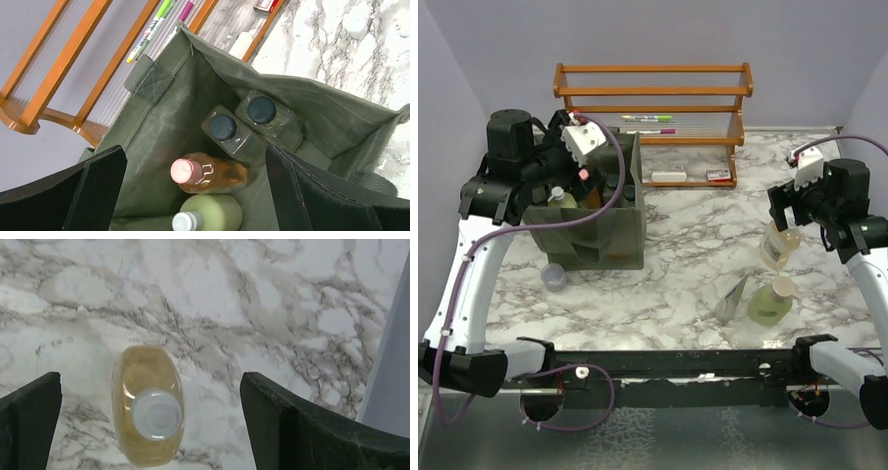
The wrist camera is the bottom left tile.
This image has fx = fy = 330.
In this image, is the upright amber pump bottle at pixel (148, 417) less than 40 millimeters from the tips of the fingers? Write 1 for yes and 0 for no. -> 0
